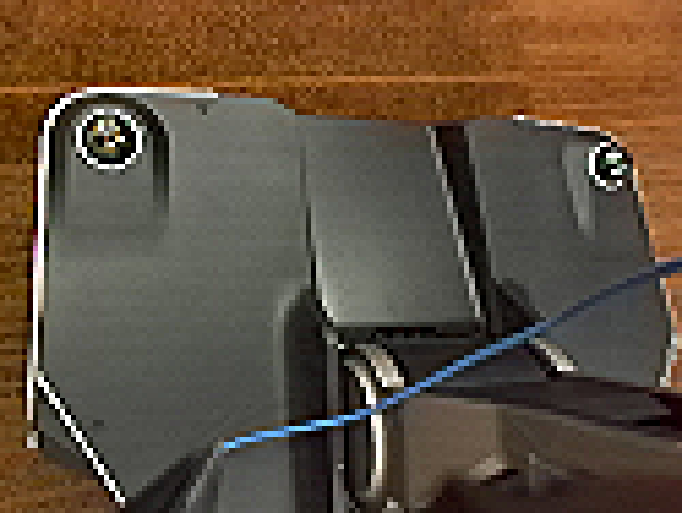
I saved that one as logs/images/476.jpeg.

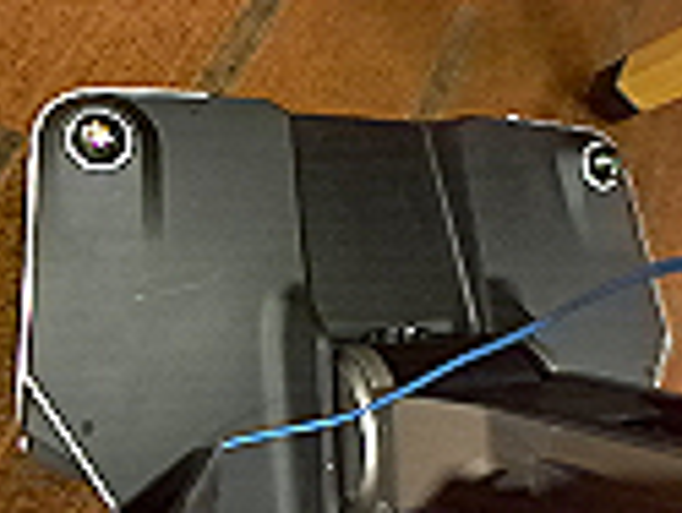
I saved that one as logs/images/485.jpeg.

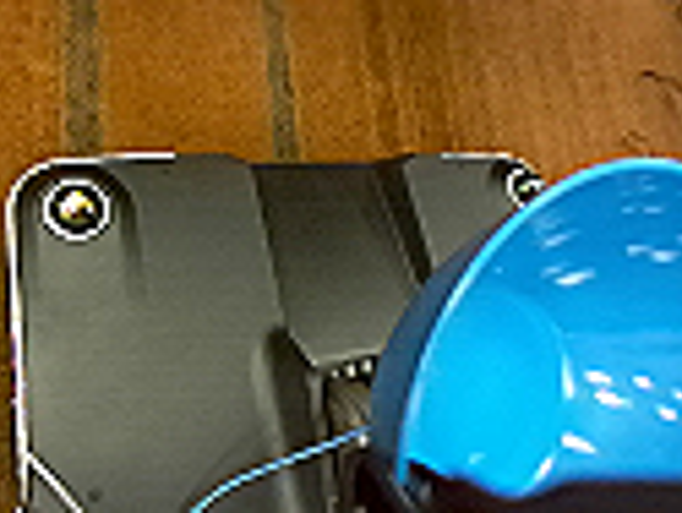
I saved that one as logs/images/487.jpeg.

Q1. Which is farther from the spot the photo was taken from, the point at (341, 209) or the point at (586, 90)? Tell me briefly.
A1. Looks like the point at (586, 90).

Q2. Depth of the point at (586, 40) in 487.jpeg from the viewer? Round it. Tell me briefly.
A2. About 1.29 m from the camera.

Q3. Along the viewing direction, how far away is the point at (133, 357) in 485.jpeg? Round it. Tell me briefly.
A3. Depth: 0.37 m.

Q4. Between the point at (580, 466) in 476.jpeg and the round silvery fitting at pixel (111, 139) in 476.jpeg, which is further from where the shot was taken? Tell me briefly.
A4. That's the round silvery fitting at pixel (111, 139) in 476.jpeg.

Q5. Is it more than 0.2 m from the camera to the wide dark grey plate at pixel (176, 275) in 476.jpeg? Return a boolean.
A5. true

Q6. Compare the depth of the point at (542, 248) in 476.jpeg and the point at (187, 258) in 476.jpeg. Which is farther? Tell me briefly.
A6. The point at (542, 248) in 476.jpeg is more distant.

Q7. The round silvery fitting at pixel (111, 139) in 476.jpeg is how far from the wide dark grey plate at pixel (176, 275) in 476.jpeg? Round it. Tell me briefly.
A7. 0.13 m or so.

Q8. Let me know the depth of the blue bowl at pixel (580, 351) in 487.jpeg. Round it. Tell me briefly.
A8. The depth is 0.20 m.

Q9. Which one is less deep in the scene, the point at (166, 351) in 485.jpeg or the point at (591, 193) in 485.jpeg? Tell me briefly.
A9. the point at (166, 351) in 485.jpeg

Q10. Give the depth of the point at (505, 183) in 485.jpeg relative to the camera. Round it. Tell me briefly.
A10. I'd say 0.55 m.

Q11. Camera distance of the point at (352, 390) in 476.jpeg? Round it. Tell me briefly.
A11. 0.36 m from the camera.

